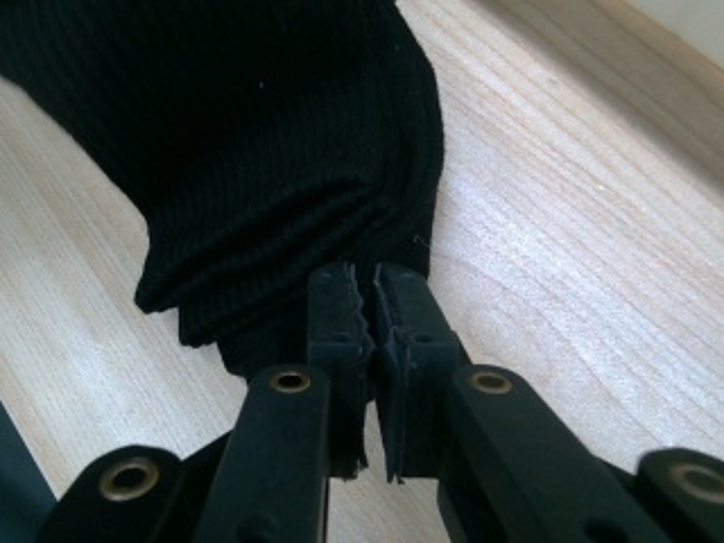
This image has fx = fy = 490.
What distance is there between pixel (173, 272) and pixel (435, 222) in inches? A rough figure will do. -> about 3 inches
Which is nearer in depth, pixel (600, 28) or pixel (308, 154)? -> pixel (308, 154)
Judging by depth only, is pixel (435, 222) nearer to the viewer than the folded fabric at pixel (259, 136)? -> no
Which is closer: pixel (173, 272), pixel (713, 220)? -> pixel (173, 272)
